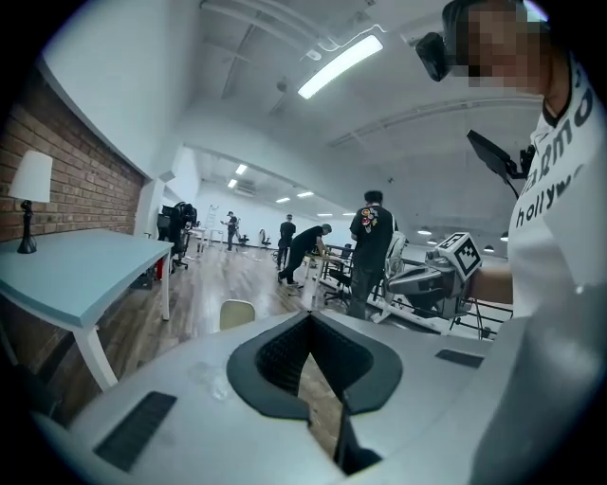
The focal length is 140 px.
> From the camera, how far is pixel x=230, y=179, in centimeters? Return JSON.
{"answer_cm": 516.9}
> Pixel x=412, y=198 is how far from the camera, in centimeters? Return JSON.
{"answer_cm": 431.3}
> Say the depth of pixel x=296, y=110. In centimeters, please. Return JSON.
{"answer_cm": 215.6}
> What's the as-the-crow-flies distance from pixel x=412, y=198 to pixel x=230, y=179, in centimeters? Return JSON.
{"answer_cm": 693.0}
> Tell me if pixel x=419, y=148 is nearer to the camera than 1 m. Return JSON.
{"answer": false}
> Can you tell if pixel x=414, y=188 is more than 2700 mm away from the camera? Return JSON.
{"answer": true}
